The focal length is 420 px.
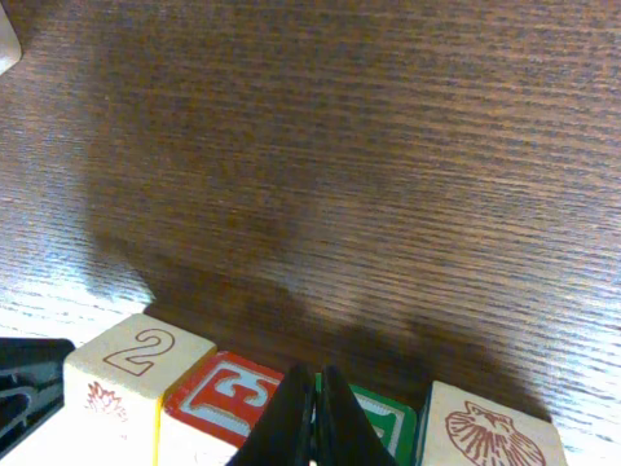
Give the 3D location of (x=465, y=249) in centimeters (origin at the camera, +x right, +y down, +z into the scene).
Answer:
(3.6, 0.4, 9.7)

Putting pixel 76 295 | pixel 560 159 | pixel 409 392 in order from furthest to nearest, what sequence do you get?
pixel 76 295, pixel 409 392, pixel 560 159

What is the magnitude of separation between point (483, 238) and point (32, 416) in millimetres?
129

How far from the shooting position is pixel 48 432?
0.177 m

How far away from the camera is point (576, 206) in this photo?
8.7 cm

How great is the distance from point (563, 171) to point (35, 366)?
13.8cm

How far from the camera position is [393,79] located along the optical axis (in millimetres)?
93

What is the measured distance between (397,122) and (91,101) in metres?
0.090

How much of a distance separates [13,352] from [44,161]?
0.061 m

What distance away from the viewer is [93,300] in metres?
0.145

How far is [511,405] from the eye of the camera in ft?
0.340

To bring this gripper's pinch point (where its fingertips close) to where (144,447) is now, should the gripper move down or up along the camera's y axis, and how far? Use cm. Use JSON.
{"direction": "down", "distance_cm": 2.1}

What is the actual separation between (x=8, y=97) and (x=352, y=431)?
14.5 centimetres

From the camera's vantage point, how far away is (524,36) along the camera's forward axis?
0.271 feet

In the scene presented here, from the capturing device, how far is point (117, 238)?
0.439 feet

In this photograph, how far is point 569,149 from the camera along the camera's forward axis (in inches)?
3.35

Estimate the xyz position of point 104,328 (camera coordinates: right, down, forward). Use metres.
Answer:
(-0.073, 0.033, 0.147)

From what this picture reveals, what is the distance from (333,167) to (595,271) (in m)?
0.062

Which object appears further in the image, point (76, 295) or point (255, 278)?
point (76, 295)

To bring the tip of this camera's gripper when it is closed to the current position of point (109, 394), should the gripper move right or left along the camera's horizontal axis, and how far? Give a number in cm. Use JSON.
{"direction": "left", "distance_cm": 5.2}

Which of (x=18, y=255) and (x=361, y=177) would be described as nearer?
(x=361, y=177)

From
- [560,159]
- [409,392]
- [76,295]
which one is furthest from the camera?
[76,295]

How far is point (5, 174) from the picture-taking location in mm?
143

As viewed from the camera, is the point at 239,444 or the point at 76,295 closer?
the point at 239,444

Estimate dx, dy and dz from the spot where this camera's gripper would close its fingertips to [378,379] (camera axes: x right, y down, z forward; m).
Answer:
(0.018, 0.006, 0.020)

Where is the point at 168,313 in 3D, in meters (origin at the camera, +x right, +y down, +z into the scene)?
(-0.045, 0.026, 0.135)

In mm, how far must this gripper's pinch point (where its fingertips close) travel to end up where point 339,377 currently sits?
13
